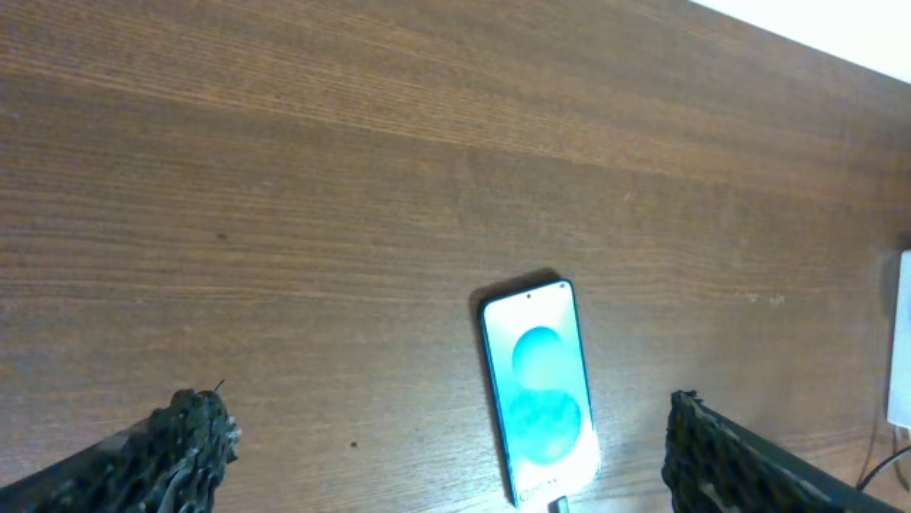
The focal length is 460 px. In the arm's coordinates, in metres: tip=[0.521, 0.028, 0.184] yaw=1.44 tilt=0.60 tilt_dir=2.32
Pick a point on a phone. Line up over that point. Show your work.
Phone: at (530, 319)
Spot straight below the gripper: (323, 313)
Offset right in the picture ≈ 0.136 m
Offset up in the picture ≈ -0.009 m
Picture right, in the arm's axes = (cos(yaw), sin(yaw)) = (cos(1.44), sin(1.44)) = (0.130, 0.991)
Picture up, in the arm's axes = (-sin(yaw), cos(yaw)) = (-0.991, 0.130)
Move = offset right * picture right + offset up * picture up = 0.136 * (0.130, 0.991) + (-0.009) * (-0.991, 0.130) = (0.027, 0.134) m
Goal = tip + move = (0.521, 0.028) + (0.027, 0.134) = (0.548, 0.162) m
Length of the move = sqrt(0.027^2 + 0.134^2) = 0.137 m
Lined up to begin with (within 0.02 m)? 0.137 >= 0.02, so no
